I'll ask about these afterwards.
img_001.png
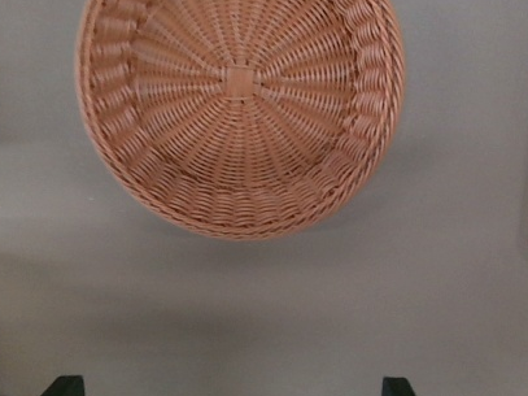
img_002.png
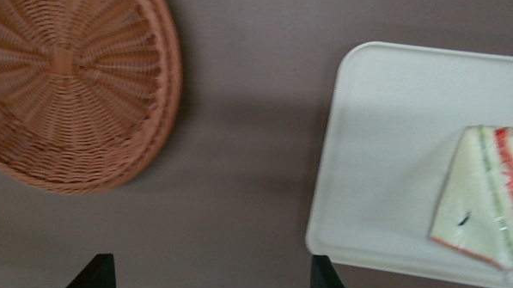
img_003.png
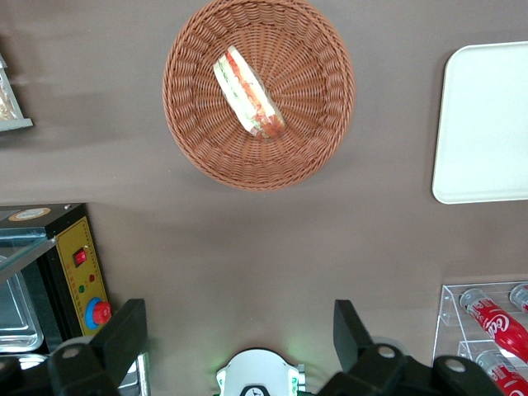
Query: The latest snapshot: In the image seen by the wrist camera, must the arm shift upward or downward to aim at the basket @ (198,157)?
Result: up
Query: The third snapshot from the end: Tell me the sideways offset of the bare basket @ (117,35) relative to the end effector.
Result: left by 13.1 cm
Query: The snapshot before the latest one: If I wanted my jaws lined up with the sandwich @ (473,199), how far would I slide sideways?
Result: right by 27.2 cm
